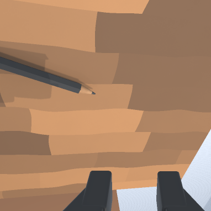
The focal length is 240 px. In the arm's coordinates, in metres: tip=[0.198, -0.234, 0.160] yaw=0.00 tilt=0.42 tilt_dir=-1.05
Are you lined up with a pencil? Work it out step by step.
Pencil: pixel (16, 68)
Where the gripper would land: (107, 67)
Gap right in the picture ≈ -0.057 m
Gap up in the picture ≈ 0.011 m
Picture right, in the arm's axes = (cos(yaw), sin(yaw)) = (cos(0.00), sin(0.00)) = (1.000, 0.000)
Picture up, in the arm's axes = (-sin(yaw), cos(yaw)) = (0.000, 1.000)
Move = gap right · picture right + gap up · picture up = -0.057 · (1.000, 0.000) + 0.011 · (0.000, 1.000) = (-0.057, 0.011) m
New position = tip + move = (0.198, -0.234) + (-0.057, 0.011) = (0.141, -0.223) m
Distance to move = √((-0.057)² + 0.011²) = 0.058 m
Lined up (within 0.02 m)? 0.058 ≥ 0.02, so no
